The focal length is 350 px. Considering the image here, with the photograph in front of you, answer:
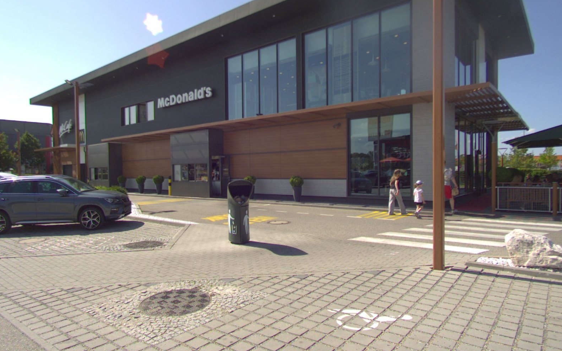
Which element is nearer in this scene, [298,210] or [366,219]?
[366,219]

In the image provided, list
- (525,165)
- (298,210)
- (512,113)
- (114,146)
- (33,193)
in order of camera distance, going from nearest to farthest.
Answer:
(33,193)
(298,210)
(512,113)
(114,146)
(525,165)

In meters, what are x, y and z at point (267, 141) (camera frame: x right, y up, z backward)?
(-0.73, 1.69, -18.34)

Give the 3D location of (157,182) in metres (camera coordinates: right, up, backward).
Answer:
(-8.23, -0.48, -23.04)

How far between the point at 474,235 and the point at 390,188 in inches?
163

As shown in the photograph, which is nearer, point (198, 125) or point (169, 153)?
point (198, 125)

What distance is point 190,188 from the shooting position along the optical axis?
67.0ft

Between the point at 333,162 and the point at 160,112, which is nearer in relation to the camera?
the point at 333,162

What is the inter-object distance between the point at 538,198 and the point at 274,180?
34.6 feet

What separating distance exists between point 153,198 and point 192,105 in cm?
631

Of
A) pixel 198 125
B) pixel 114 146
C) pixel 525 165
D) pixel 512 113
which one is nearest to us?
pixel 512 113

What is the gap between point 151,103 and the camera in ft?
82.6

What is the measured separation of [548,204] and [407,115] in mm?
5545

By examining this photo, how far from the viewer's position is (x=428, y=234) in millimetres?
8524

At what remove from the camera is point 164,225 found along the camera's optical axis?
1063 cm

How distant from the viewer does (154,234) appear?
915cm

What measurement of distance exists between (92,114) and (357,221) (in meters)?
28.1

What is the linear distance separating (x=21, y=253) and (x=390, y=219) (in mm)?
9962

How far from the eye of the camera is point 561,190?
37.9ft

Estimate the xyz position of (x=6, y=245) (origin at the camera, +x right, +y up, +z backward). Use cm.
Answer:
(-660, -165, -803)

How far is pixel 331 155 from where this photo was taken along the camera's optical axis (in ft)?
53.1

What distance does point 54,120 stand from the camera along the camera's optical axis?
35.6 metres

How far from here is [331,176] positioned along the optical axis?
16.2m
